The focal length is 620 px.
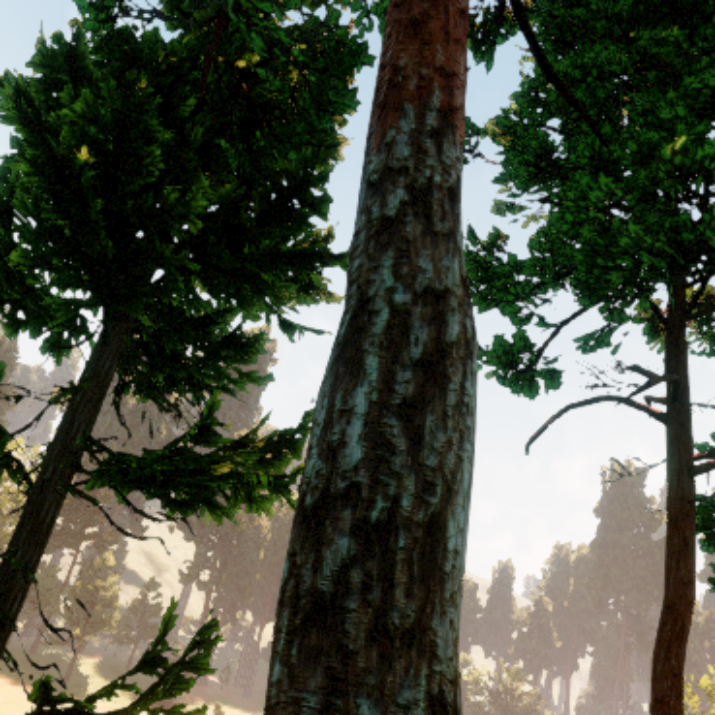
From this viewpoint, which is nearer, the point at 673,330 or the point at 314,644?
the point at 314,644

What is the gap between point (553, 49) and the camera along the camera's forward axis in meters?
17.1

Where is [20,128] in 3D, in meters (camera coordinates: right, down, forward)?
(-5.40, -3.63, 9.83)

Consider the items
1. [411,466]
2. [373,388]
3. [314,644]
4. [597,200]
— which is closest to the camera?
[314,644]

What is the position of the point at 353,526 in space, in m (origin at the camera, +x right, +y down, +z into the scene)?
(-0.02, 0.81, 2.92)

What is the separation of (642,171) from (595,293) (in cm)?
267

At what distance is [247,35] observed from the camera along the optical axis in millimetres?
9055

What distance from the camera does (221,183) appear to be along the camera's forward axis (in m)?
15.5

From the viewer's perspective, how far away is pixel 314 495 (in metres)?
3.12

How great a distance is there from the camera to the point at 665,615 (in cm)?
1271

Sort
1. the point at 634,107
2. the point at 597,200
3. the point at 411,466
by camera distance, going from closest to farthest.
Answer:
the point at 411,466
the point at 597,200
the point at 634,107

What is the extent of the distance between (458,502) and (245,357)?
551 inches

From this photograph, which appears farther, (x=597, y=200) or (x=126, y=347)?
(x=126, y=347)

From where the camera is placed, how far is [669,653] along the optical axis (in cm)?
1229

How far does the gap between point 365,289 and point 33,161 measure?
8.71m

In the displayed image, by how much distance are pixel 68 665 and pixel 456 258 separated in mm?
78925

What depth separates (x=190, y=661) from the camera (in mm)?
9563

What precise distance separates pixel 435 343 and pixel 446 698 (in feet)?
5.92

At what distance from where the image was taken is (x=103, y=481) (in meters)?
11.6

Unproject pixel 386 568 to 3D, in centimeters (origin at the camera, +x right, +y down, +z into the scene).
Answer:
(13, 98, 282)

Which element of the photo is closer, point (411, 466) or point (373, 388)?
point (411, 466)

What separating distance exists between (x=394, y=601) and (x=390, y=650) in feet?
0.66

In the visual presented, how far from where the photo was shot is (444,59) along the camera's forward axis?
5.38 meters
